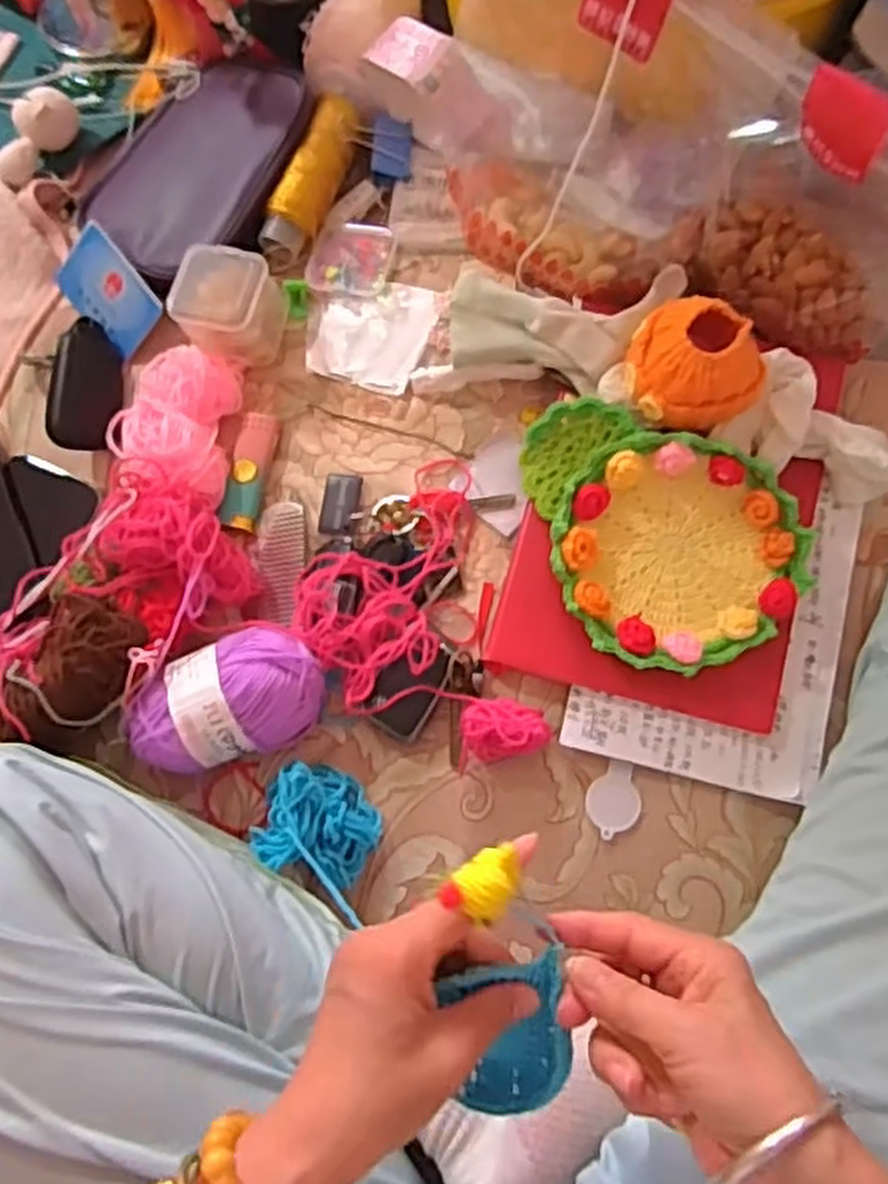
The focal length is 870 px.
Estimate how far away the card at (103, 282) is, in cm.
60.0
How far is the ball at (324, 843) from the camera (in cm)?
50.2
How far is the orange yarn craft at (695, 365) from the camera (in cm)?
51.4
